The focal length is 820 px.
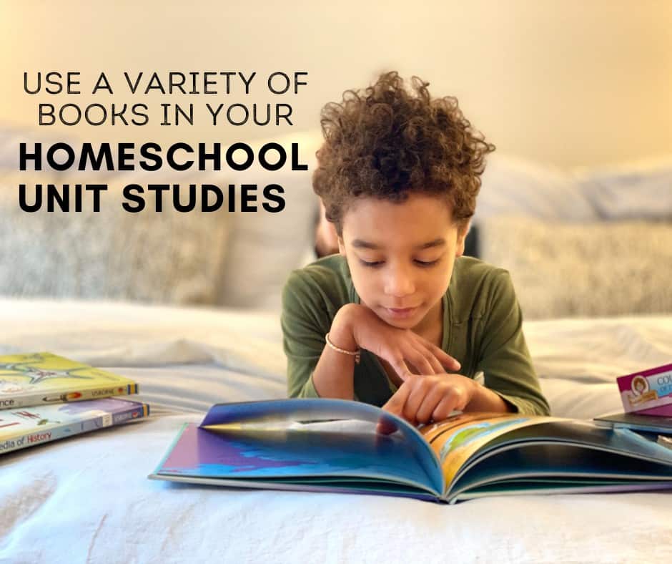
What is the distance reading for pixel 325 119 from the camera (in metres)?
0.81

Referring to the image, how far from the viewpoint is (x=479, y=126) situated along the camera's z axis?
2.13 metres

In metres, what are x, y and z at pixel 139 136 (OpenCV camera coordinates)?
(-0.47, -0.35, 1.97)

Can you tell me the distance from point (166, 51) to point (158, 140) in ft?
0.71

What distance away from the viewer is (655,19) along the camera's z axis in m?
2.25

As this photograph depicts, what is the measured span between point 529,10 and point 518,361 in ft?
4.97

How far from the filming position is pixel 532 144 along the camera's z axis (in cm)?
219

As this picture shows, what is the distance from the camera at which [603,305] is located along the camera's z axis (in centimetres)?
167

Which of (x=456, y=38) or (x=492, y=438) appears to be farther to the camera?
(x=456, y=38)

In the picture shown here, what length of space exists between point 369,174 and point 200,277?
1.07 m

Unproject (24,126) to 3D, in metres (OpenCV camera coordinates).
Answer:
(-0.79, -0.39, 2.08)

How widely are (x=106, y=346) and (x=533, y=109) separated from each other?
4.43 feet

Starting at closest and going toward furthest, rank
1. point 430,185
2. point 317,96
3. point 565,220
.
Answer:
1. point 430,185
2. point 317,96
3. point 565,220

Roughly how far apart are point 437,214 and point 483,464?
23 cm

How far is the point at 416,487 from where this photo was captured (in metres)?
0.65

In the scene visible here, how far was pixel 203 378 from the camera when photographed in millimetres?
1139

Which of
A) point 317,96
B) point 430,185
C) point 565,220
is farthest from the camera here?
point 565,220

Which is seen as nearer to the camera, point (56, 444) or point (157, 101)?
point (56, 444)

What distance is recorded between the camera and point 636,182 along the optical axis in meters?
2.01

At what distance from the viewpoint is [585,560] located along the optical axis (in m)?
0.57

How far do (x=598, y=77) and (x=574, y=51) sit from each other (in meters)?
0.10

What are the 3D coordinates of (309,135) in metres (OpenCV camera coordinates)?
(-0.06, -0.33, 1.86)
